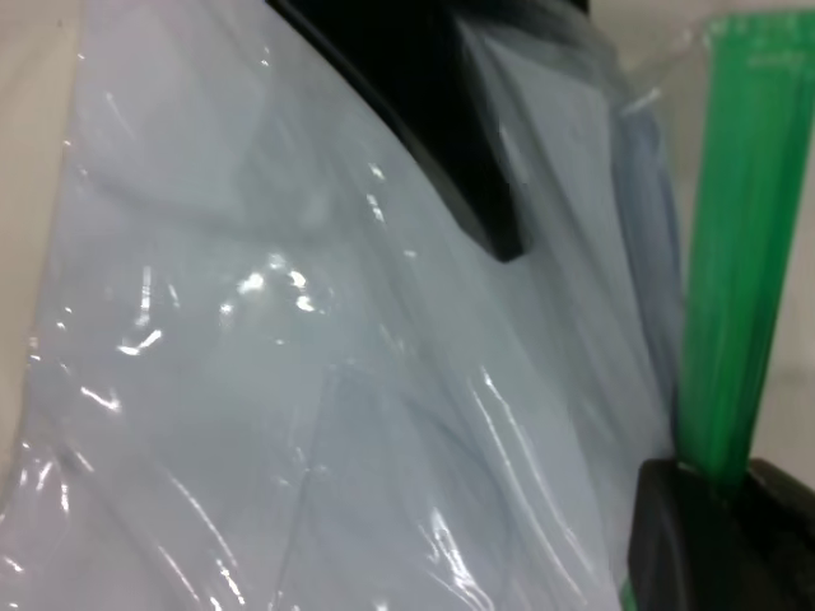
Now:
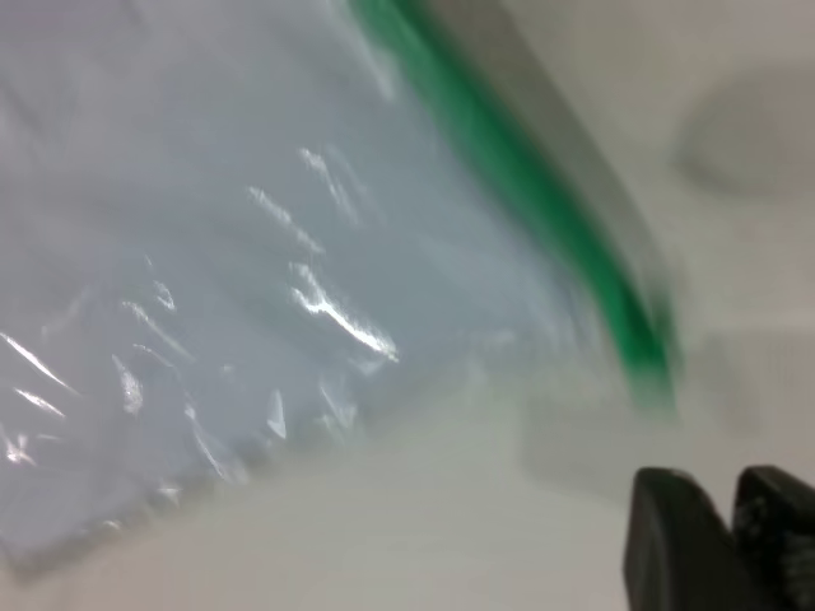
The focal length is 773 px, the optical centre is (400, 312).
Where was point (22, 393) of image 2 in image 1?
out of view
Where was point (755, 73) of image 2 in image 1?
out of view
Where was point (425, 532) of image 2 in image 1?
out of view
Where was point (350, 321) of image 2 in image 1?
out of view
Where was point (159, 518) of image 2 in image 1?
out of view
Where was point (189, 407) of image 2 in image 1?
out of view
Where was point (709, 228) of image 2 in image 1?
out of view
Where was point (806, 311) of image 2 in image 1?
out of view
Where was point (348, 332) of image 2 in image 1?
out of view
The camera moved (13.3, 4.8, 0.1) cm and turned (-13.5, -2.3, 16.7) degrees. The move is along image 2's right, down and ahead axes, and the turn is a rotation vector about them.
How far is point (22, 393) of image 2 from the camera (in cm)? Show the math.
Same point in image 1: out of view, so can't triangulate
Depth by eye ≈ 25.0 cm
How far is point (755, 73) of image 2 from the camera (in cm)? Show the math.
Same point in image 1: out of view, so can't triangulate
Depth by eye ≈ 17.3 cm
